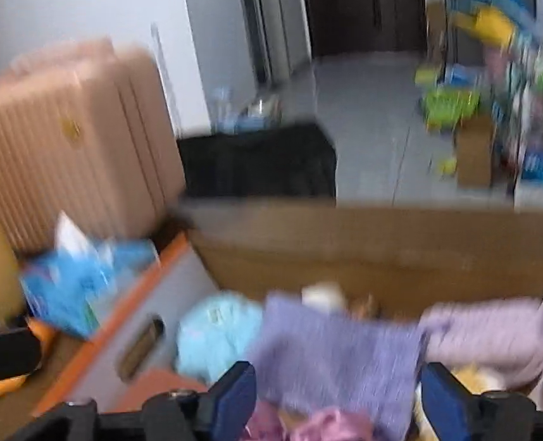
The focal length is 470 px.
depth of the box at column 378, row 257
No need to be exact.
372 millimetres
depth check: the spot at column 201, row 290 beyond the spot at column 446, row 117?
no
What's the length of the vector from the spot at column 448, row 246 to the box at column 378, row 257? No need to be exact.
142 millimetres
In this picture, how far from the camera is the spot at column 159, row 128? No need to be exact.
573 millimetres
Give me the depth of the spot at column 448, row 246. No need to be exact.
472 millimetres
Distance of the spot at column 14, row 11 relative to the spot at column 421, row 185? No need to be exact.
3069 millimetres
